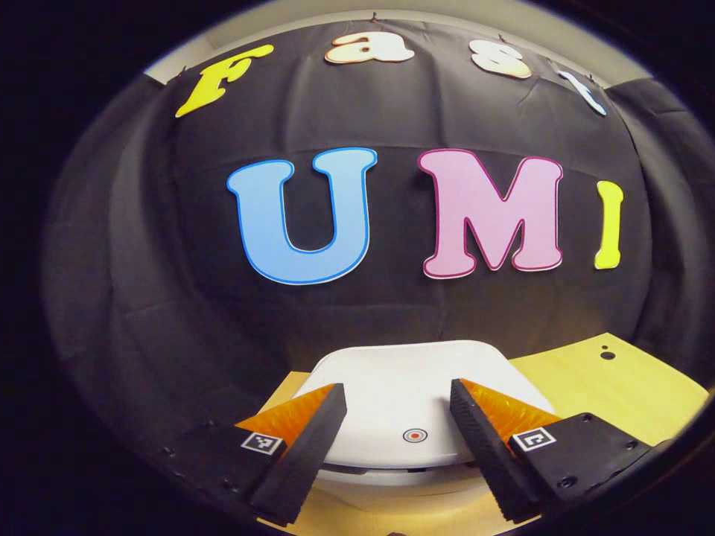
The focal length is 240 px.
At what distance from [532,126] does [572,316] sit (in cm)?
60.1

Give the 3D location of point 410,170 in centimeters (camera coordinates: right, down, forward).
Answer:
(9.9, -22.6, 43.5)

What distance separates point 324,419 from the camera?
0.312 ft

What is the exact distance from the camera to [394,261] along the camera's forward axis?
49.7 centimetres

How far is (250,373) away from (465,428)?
727 millimetres

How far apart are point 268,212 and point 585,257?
797 millimetres

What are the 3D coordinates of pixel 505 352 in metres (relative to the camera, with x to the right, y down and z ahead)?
(0.402, 0.269, 0.527)

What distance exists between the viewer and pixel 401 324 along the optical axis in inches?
21.35

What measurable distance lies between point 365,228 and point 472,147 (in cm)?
30.5

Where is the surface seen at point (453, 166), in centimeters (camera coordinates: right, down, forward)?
(18.5, -23.9, 41.5)

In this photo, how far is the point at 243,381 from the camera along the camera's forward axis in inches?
25.31

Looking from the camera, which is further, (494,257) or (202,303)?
(202,303)

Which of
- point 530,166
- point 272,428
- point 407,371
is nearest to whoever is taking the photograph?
point 272,428

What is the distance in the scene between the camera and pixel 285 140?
0.436 metres

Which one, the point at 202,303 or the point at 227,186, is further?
the point at 202,303

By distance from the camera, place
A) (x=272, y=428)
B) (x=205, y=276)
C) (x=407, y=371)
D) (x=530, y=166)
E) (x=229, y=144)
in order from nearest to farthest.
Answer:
(x=272, y=428) < (x=407, y=371) < (x=530, y=166) < (x=229, y=144) < (x=205, y=276)

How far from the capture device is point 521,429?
59 millimetres

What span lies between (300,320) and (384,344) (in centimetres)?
22.0

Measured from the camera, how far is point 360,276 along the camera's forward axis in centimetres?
51.3

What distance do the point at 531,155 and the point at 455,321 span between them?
1.609 feet

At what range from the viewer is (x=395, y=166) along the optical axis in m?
0.438

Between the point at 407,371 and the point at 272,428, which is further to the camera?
the point at 407,371

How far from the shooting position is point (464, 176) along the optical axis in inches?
16.40
